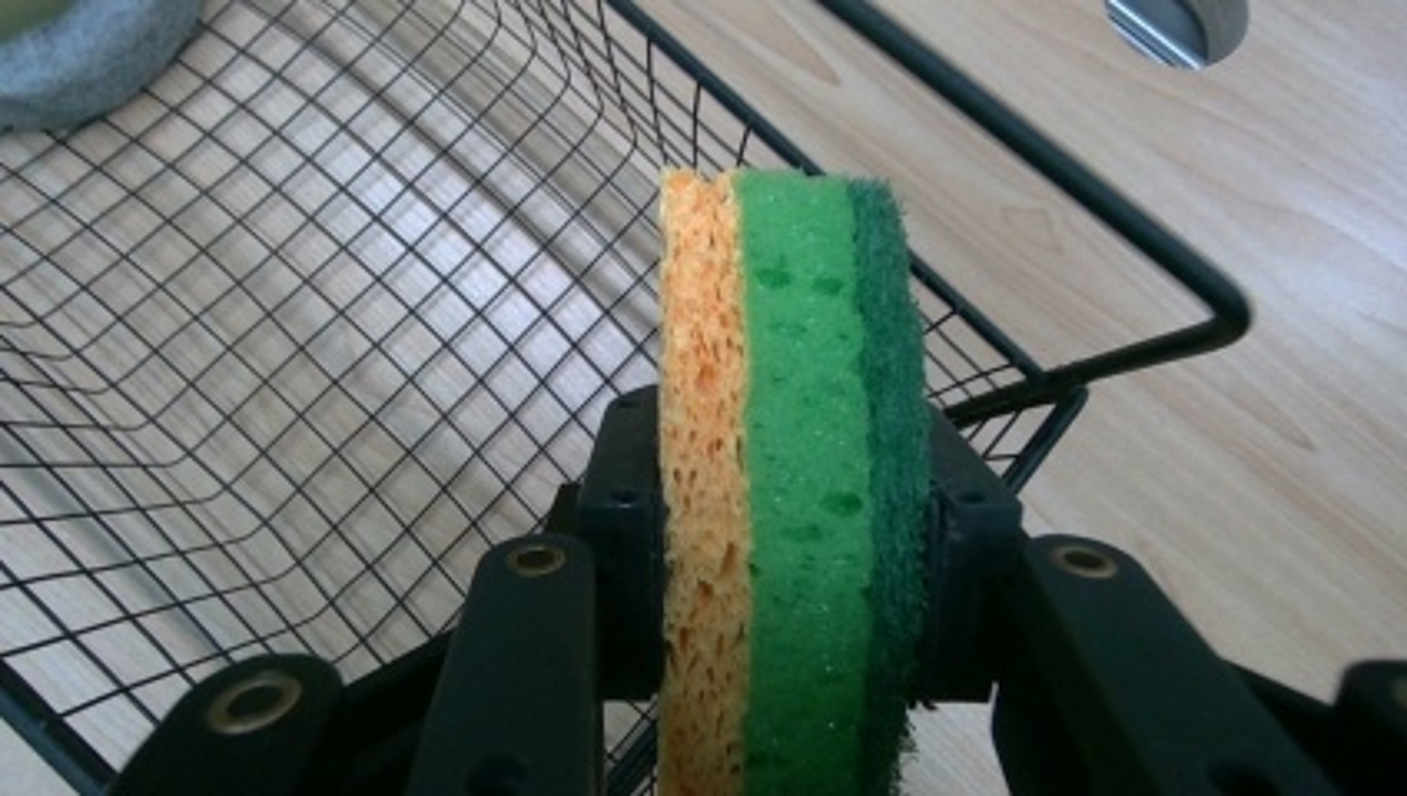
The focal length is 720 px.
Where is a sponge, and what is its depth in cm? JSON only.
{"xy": [794, 406], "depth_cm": 7.3}
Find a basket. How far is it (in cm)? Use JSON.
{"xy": [330, 250], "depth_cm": 19.5}
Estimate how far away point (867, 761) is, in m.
0.07
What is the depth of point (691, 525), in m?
0.07
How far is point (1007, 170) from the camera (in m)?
0.22
